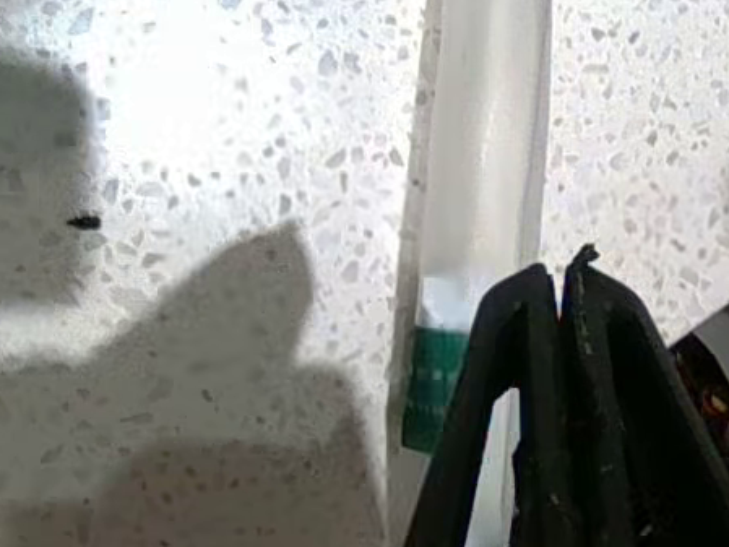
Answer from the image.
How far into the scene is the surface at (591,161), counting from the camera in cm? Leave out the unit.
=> 25.3
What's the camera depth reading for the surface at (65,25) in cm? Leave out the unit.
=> 22.0
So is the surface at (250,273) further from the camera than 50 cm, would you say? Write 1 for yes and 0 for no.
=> 0
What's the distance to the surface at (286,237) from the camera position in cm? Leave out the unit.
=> 23.6
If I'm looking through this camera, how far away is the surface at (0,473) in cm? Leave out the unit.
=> 22.6
